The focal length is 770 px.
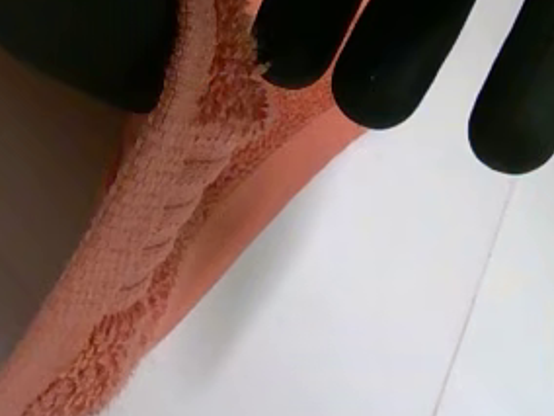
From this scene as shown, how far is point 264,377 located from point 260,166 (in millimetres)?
63

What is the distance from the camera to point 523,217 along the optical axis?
38.0 cm

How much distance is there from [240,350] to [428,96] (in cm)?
19.7

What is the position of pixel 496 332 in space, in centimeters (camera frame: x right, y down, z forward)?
(8.7, 4.9, 30.8)

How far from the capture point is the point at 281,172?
0.241 meters

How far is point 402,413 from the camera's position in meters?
0.242

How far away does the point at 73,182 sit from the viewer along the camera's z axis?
0.602 feet

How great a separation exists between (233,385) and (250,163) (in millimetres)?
66

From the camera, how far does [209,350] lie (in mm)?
194

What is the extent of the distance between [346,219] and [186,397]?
100 millimetres

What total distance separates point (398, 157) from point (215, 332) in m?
0.139

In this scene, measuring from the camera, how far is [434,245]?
0.984ft

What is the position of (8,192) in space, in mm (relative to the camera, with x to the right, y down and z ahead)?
(-59, -4, 169)

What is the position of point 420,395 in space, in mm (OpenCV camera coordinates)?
(46, 60, 252)

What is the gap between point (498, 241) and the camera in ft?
1.134

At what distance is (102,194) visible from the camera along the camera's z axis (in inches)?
7.44

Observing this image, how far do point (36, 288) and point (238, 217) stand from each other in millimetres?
69

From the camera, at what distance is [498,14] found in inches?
20.15
